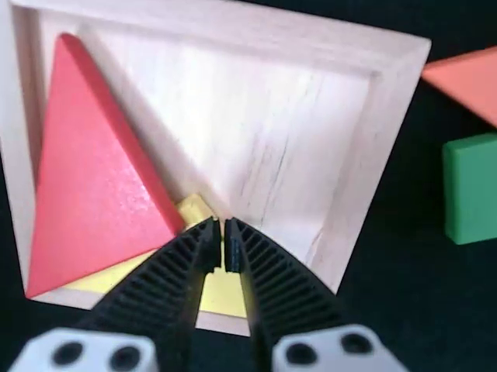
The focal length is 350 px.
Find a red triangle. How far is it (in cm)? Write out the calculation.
Position in the image: (94, 171)
Edge pixels: (39, 164), (157, 175)
Apparent span = √((157 − 39)² + (175 − 164)²) = 119 px
Physical span ≈ 3.9 cm
Depth = focal length × physical span ÷ apparent span = 350 × 3.9 ÷ 119 = 11.5 cm
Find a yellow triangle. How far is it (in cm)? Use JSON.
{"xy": [221, 291], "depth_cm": 14.5}
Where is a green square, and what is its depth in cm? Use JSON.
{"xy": [470, 187], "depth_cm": 11.7}
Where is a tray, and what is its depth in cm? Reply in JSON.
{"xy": [234, 35], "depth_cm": 10.2}
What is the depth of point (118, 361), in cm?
7.3
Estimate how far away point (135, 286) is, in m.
0.10
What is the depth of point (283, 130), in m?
0.12
